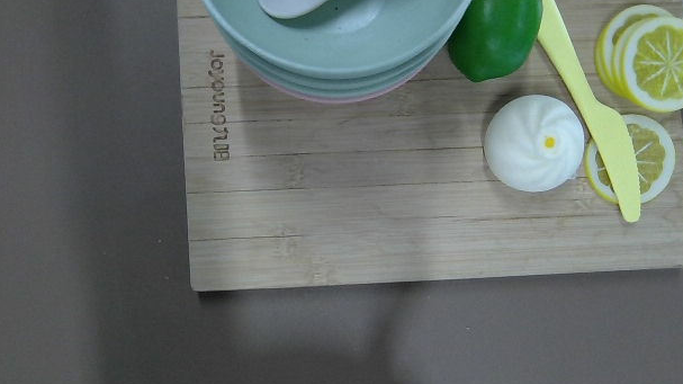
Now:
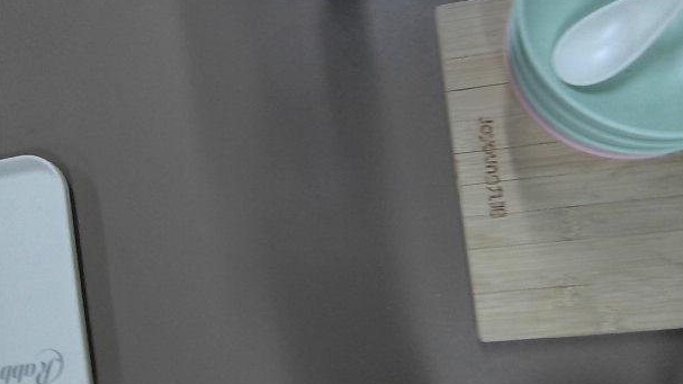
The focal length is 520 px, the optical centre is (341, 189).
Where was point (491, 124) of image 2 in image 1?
[222, 59]
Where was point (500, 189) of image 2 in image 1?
[225, 131]
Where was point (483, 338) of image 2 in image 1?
[194, 287]
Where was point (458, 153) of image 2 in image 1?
[185, 88]
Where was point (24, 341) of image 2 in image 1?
out of view
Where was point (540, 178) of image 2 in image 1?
[268, 122]
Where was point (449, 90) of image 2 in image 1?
[180, 17]
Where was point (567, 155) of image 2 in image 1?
[297, 100]
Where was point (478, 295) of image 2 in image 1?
[194, 242]
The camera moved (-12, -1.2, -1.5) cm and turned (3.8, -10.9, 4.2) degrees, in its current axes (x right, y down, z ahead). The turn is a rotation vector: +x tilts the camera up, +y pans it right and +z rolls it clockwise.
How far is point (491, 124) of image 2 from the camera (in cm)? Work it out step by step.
Same point in image 1: (222, 59)
Lens distortion: small
Without the rotation = (222, 59) rotated by (-3.8, 10.9, -4.2) degrees = (316, 103)
Shift in x = 316 - 491 = -175 px
Pixels from centre = 316 - 341 = -25 px
Depth = (focal length * move right - pixels from centre * move ahead) / shift = (520 * (-12) - (-25) * (-1.5)) / (-175) = (-6240 - 37.5) / (-175) = -6277.5 / (-175) = 35.9 cm
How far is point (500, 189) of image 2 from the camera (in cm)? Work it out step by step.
Same point in image 1: (225, 131)
Lens distortion: small
Without the rotation = (225, 131) rotated by (-3.8, 10.9, -4.2) degrees = (323, 172)
Shift in x = 323 - 500 = -177 px
Pixels from centre = 323 - 341 = -18 px
Depth = (focal length * move right - pixels from centre * move ahead) / shift = (520 * (-12) - (-18) * (-1.5)) / (-177) = (-6240 - 27) / (-177) = -6267 / (-177) = 35.4 cm
